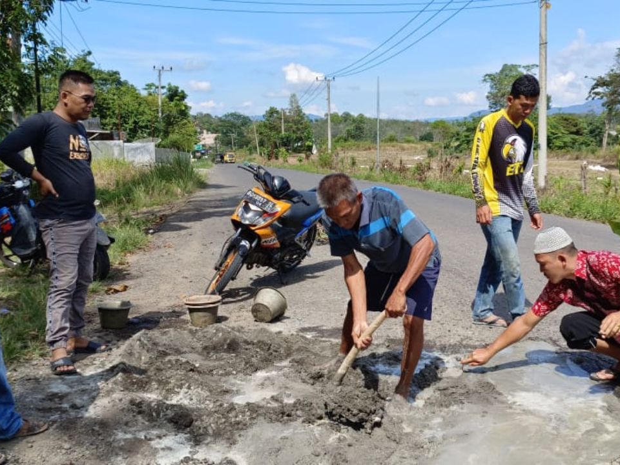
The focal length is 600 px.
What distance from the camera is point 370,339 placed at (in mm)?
3523

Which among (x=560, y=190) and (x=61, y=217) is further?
(x=560, y=190)

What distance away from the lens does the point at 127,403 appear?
3.67m

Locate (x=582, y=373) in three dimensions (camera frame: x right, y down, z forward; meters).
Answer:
(1.86, 0.96, 4.02)

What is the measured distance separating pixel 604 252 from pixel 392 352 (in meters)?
1.70

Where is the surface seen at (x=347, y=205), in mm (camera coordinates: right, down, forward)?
(206, -149, 3248)

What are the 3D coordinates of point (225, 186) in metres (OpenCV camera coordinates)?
(-3.17, -1.73, 22.67)

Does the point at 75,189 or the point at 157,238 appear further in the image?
the point at 157,238

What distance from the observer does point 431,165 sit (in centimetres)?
2500

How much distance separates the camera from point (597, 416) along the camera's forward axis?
3.36 m

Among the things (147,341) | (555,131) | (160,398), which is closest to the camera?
(160,398)

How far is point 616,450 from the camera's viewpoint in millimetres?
2957

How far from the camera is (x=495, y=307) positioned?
5.71 meters

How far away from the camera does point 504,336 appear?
373 cm

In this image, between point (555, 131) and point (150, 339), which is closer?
point (150, 339)

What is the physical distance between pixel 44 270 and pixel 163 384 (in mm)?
4184

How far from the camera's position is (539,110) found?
49.6ft

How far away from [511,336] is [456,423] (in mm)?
691

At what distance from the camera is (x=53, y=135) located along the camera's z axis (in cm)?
429

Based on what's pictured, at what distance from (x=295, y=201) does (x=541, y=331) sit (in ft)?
9.74

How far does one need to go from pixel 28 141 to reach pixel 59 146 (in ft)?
0.65

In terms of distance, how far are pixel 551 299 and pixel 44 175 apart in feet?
11.6

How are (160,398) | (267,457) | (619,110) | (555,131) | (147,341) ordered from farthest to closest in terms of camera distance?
(555,131) > (619,110) > (147,341) > (160,398) > (267,457)
